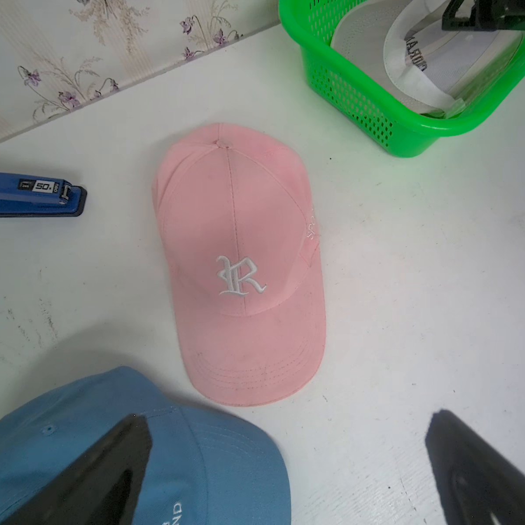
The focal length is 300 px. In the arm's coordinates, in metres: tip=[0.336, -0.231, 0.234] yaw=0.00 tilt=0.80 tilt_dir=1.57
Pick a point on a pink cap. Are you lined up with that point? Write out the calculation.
Pink cap: pixel (238, 254)
Spot straight below the gripper: (289, 388)
Offset right in the picture ≈ -0.043 m
Offset up in the picture ≈ 0.103 m
Picture right, in the arm's axes = (cos(yaw), sin(yaw)) = (cos(0.00), sin(0.00)) = (1.000, 0.000)
Picture up, in the arm's axes = (-sin(yaw), cos(yaw)) = (0.000, 1.000)
Move = offset right × picture right + offset up × picture up = -0.043 × (1.000, 0.000) + 0.103 × (0.000, 1.000) = (-0.043, 0.103) m
Target = tip + move = (0.336, -0.231) + (-0.043, 0.103) = (0.293, -0.128) m
Length of the move = √((-0.043)² + 0.103²) = 0.112 m
Lined up (within 0.02 m)? 0.112 ≥ 0.02, so no
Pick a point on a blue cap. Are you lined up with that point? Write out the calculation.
Blue cap: pixel (229, 454)
Spot straight below the gripper: (289, 388)
Offset right in the picture ≈ -0.055 m
Offset up in the picture ≈ -0.052 m
Picture right, in the arm's axes = (cos(yaw), sin(yaw)) = (cos(0.00), sin(0.00)) = (1.000, 0.000)
Picture up, in the arm's axes = (-sin(yaw), cos(yaw)) = (0.000, 1.000)
Move = offset right × picture right + offset up × picture up = -0.055 × (1.000, 0.000) + (-0.052) × (0.000, 1.000) = (-0.055, -0.052) m
Target = tip + move = (0.336, -0.231) + (-0.055, -0.052) = (0.281, -0.283) m
Length of the move = √((-0.055)² + (-0.052)²) = 0.076 m
Lined up (within 0.02 m)? 0.076 ≥ 0.02, so no
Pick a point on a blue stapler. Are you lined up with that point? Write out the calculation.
Blue stapler: pixel (7, 193)
Spot straight below the gripper: (289, 388)
Offset right in the picture ≈ -0.311 m
Offset up in the picture ≈ 0.190 m
Picture right, in the arm's axes = (cos(yaw), sin(yaw)) = (cos(0.00), sin(0.00)) = (1.000, 0.000)
Picture up, in the arm's axes = (-sin(yaw), cos(yaw)) = (0.000, 1.000)
Move = offset right × picture right + offset up × picture up = -0.311 × (1.000, 0.000) + 0.190 × (0.000, 1.000) = (-0.311, 0.190) m
Target = tip + move = (0.336, -0.231) + (-0.311, 0.190) = (0.025, -0.041) m
Length of the move = √((-0.311)² + 0.190²) = 0.364 m
Lined up (within 0.02 m)? 0.364 ≥ 0.02, so no
